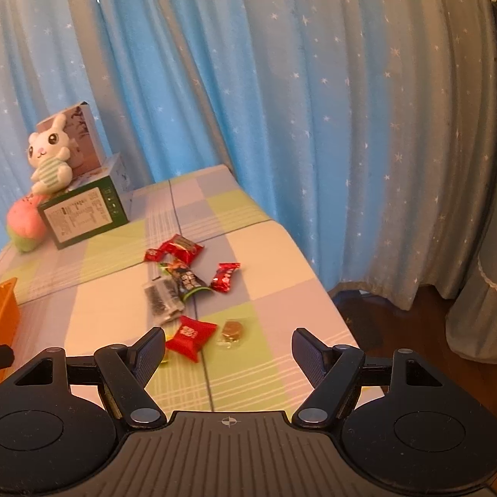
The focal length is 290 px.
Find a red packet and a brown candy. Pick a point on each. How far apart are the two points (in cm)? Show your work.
Red packet: pixel (191, 337), depth ≈ 32.4 cm
Brown candy: pixel (231, 330), depth ≈ 33.8 cm
Difference across the image ≈ 4.7 cm
Depth difference = 33.8 - 32.4 = 1.4 cm
Total distance = √(difference across the image² + depth difference²) = √(4.7² + 1.4²) = 4.9 cm
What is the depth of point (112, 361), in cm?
8.2
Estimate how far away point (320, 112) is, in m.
0.76
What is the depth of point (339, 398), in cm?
6.3
